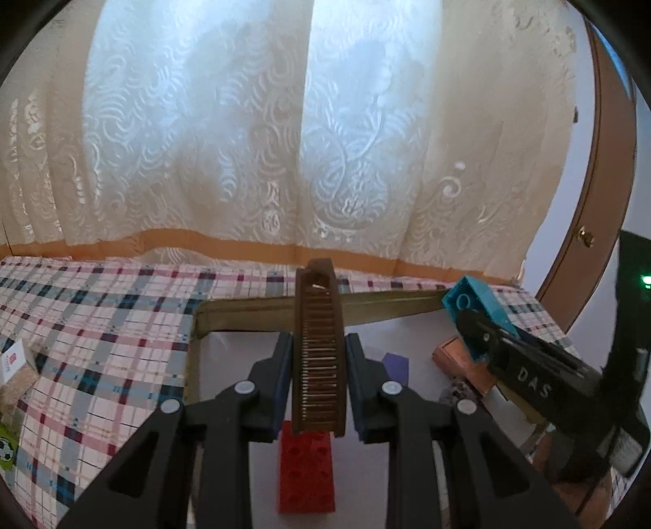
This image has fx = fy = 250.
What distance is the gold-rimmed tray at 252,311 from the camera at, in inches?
Close to 8.0 in.
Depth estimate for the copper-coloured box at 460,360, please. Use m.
Maybe 0.211 m.
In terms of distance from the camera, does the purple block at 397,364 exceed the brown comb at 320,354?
Yes.
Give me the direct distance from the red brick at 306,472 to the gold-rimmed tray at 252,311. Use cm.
Around 13.4 cm, point to point.
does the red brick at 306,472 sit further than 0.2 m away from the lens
No.
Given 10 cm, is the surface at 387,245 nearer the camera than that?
No.
